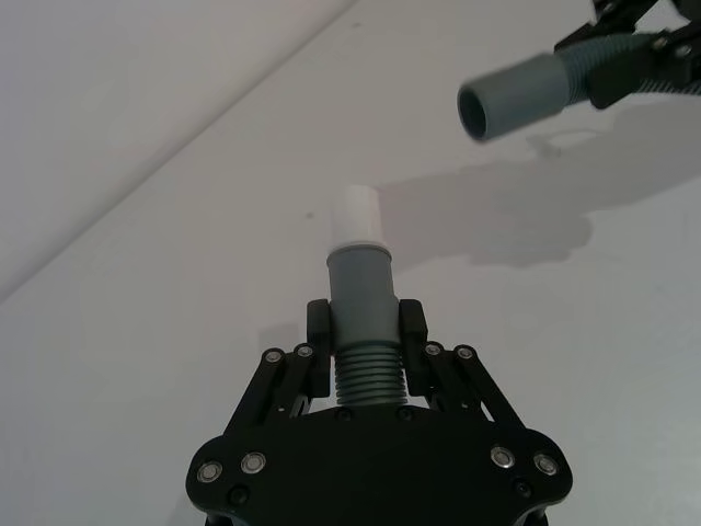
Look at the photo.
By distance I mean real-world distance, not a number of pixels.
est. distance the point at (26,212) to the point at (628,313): 0.42 metres.
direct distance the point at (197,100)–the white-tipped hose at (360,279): 0.33 metres.
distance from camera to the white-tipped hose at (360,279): 0.16 metres.
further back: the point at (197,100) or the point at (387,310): The point at (197,100).
